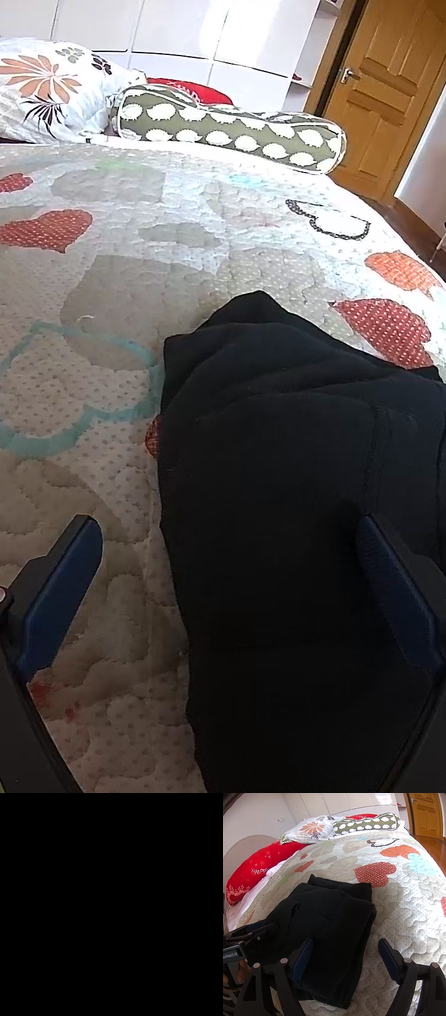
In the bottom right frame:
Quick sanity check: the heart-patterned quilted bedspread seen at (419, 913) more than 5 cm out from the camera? Yes
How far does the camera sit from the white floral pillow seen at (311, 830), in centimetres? It's 62.1 cm away.
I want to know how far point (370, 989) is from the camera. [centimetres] It's roughly 8.8 cm from the lens.
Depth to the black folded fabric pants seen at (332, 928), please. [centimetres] 12.2 cm or so.
